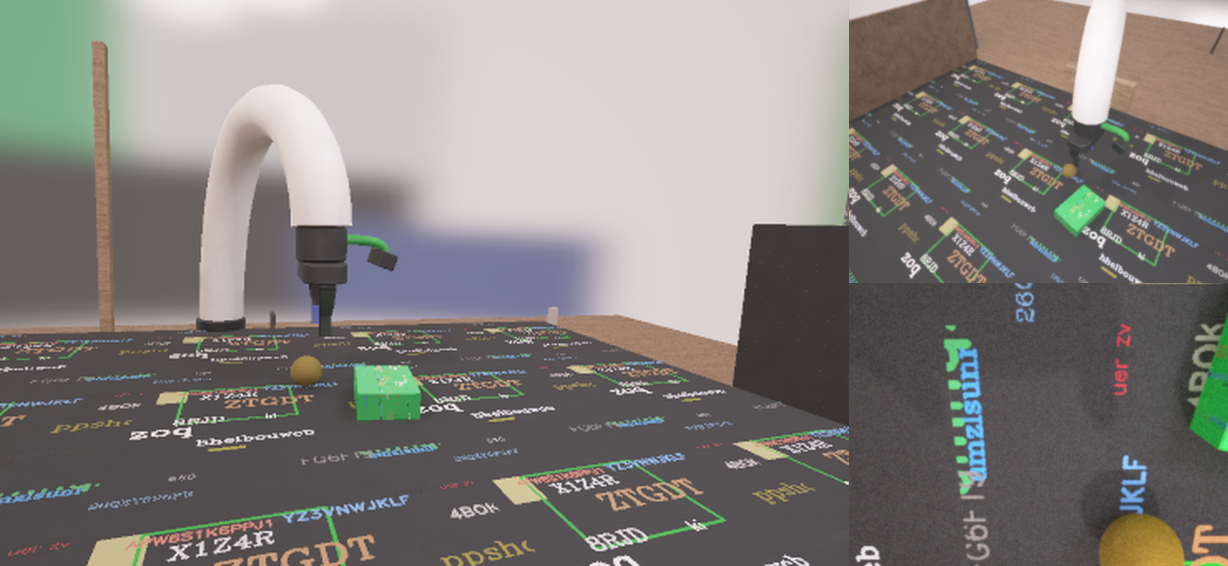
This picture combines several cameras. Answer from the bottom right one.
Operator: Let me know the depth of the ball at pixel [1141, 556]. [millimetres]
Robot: Looks like 136 millimetres.
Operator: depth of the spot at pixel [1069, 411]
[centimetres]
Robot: 15.7 centimetres from the camera.
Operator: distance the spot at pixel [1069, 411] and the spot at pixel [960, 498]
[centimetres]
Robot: I'd say 7.4 centimetres.
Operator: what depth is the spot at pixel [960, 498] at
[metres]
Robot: The camera is 0.173 metres from the spot at pixel [960, 498].
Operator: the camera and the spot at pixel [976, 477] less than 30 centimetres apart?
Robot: yes
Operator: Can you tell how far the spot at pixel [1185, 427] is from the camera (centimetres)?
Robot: Its depth is about 15.6 centimetres.
